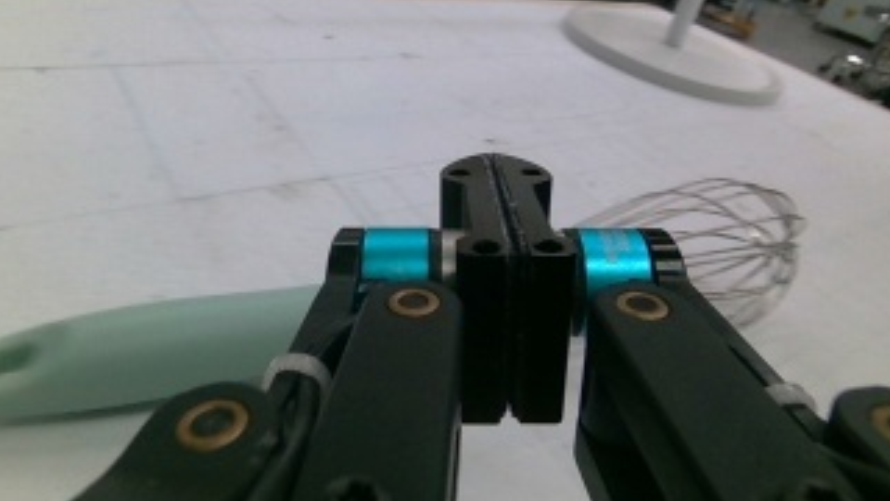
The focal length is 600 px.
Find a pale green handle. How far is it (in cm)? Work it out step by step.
Location: (118, 357)
Endpoints: (113, 309), (129, 405)
Span in the image = √((129 − 113)² + (405 − 309)²) = 97 px
Real span ≈ 2.4 cm
Depth = focal length × real span ÷ span in the image = 600 × 2.4 ÷ 97 = 14.8 cm
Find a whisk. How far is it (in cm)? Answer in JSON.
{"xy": [732, 221], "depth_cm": 31.9}
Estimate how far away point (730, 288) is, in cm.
26.5
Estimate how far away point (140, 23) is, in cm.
36.3
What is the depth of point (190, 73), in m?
0.323
